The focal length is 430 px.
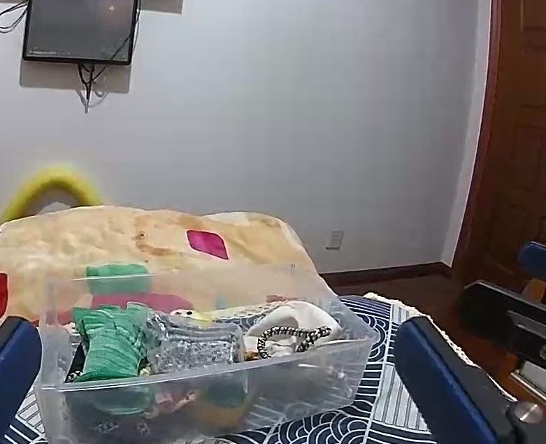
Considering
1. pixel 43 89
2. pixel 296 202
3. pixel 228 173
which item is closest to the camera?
pixel 43 89

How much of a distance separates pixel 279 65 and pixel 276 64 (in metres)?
0.01

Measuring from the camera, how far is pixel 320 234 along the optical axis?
2.06 m

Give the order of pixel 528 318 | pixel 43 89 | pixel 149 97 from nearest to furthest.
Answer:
pixel 528 318, pixel 43 89, pixel 149 97

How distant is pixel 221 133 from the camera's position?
5.534 feet

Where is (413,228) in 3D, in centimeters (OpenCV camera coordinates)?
(79.4, 4.1, 233.6)

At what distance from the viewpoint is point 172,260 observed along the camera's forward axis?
0.78m

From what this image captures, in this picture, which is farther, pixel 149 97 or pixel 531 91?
pixel 531 91

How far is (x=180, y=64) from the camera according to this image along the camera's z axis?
1.52 metres

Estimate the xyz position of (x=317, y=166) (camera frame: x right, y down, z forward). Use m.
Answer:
(0.201, -0.250, 1.926)

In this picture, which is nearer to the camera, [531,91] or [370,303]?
[370,303]

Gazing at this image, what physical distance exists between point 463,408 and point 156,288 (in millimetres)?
358

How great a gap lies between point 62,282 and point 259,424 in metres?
0.22

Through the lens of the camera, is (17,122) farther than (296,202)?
No

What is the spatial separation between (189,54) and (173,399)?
1494mm

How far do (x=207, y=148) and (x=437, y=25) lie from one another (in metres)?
1.40

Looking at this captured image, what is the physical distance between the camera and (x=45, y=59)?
124.7 centimetres

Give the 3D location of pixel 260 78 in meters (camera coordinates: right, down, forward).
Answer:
(-0.043, -0.581, 1.681)

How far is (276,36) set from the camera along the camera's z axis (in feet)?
5.41

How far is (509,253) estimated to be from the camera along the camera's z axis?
207.4 cm

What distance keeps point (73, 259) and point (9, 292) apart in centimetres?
13.1

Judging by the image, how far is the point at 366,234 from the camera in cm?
219.3

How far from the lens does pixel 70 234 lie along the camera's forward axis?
0.76 metres
